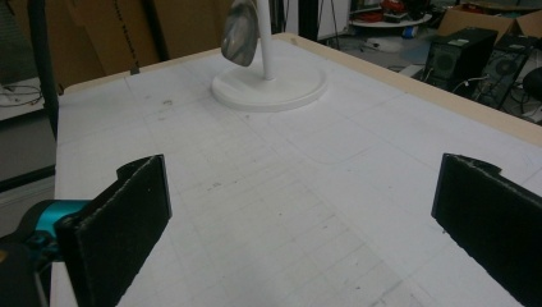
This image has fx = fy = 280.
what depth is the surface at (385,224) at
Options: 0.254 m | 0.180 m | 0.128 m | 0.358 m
0.254 m
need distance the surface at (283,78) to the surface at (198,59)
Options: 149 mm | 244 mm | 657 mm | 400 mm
244 mm
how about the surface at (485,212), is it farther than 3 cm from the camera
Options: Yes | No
Yes
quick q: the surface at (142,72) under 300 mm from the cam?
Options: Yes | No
No
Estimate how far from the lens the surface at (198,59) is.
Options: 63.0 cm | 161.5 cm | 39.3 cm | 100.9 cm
63.0 cm
